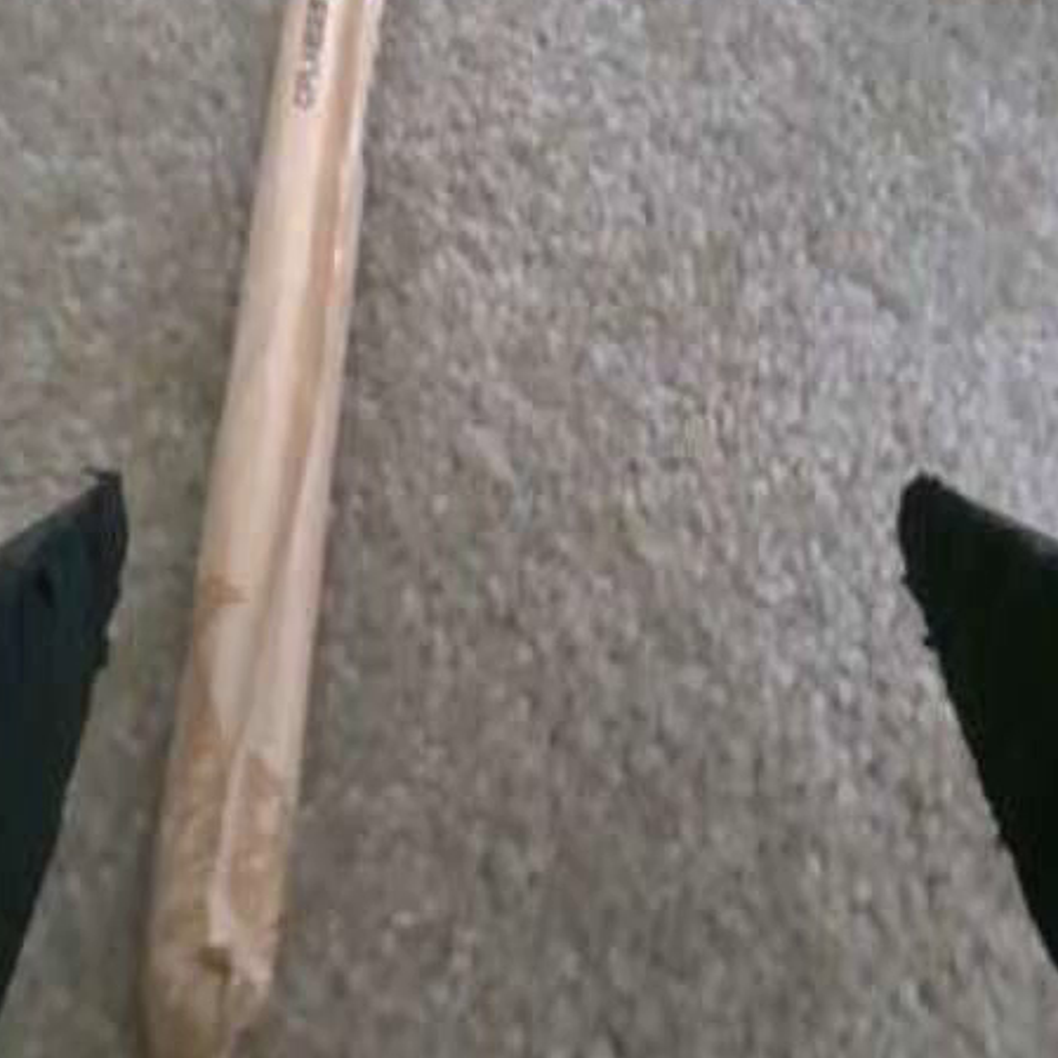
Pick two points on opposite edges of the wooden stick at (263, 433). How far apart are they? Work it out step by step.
Actual size ≈ 1.5 cm
Edge pixels: (220, 428), (332, 442)
Size in the image = √((332 − 220)² + (442 − 428)²) = 113 px
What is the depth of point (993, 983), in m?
0.152
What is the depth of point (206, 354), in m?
0.170
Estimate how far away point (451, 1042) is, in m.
0.138
